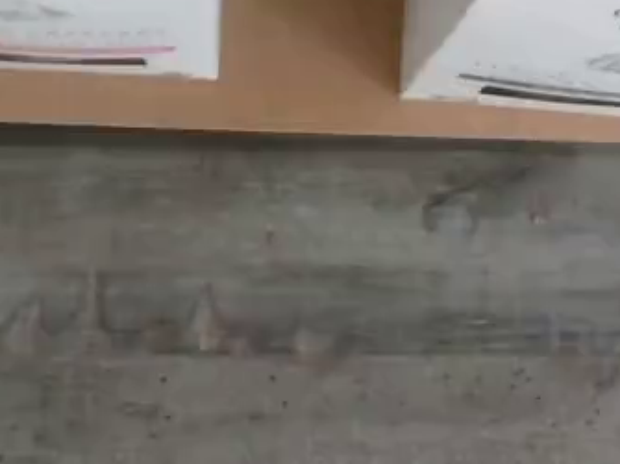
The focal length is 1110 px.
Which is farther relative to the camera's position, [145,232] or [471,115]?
[145,232]

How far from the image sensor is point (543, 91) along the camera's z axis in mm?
390

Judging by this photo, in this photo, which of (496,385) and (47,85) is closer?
(47,85)

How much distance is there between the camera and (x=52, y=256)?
500 mm

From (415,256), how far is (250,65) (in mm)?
127

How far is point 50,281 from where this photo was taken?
0.50 metres

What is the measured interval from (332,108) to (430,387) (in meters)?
0.14

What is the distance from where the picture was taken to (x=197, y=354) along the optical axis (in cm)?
50.0

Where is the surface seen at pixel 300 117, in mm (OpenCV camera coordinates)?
(-4, -46, 441)

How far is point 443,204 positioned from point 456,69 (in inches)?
5.94

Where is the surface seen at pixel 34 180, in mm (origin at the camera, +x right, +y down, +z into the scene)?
(-124, -23, 502)

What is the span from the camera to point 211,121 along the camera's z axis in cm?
43.9

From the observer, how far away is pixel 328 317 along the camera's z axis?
50.6 cm

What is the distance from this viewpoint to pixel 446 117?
443 mm

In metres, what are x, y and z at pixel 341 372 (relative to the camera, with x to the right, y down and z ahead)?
(0.014, 0.063, 0.504)

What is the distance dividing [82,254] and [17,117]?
0.09 meters

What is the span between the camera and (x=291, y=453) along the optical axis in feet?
1.64

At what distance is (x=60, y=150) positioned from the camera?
0.50 meters

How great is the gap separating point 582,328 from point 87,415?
22.7cm

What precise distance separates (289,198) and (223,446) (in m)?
0.12

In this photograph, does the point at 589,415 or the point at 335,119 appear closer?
the point at 335,119
